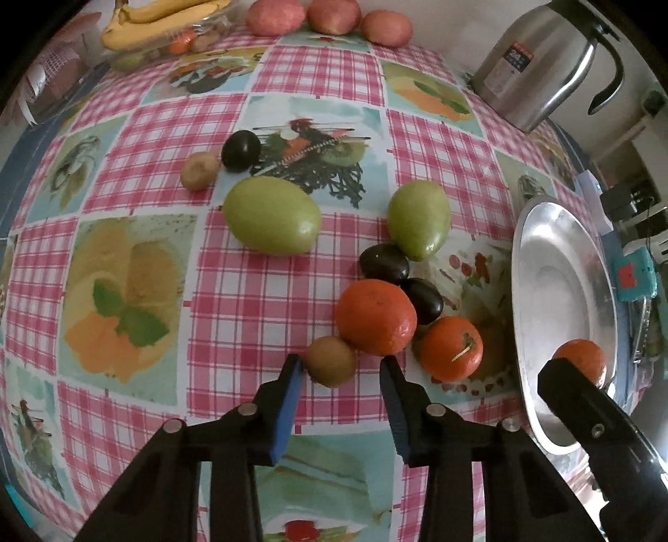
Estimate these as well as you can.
**Order the checked cloth @ x=326, y=75 and the small brown fruit @ x=330, y=361 by distance to the camera: which is closest?**
the small brown fruit

**depth from camera for the surface at x=431, y=330
No need to be exact. Spell it out.**
five inches

**What's the depth to the surface at x=395, y=173? No need to be exact. Spell it out.**
seven inches

**Which of these two is further from the camera: the surface at x=175, y=319, the surface at x=514, y=160?**
the surface at x=514, y=160

**Tell me the distance from the viewpoint to the surface at x=261, y=139. No need to be exact. Spell it out.**
six inches

